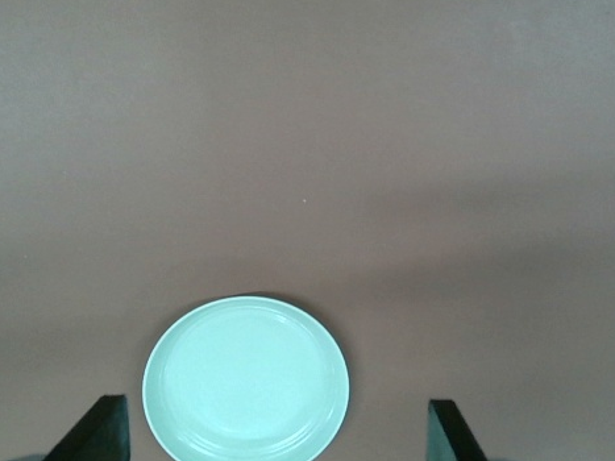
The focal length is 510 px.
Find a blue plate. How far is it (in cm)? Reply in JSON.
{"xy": [248, 374], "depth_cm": 50.9}
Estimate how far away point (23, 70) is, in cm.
44.1
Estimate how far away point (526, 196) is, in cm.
49.7
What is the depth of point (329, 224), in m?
0.489
